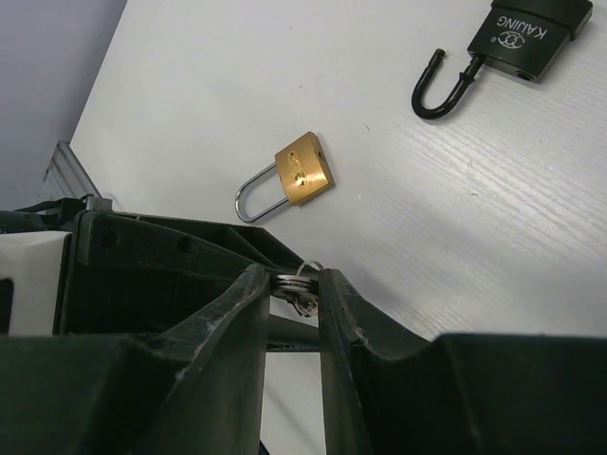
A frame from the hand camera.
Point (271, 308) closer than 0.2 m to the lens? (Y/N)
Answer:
N
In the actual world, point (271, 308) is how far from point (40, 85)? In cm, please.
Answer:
57.1 cm
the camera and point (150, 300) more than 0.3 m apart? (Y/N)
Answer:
N
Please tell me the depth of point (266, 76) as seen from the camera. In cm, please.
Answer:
40.0 cm
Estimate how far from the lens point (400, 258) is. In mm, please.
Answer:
298 mm
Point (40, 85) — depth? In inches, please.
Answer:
24.2 in
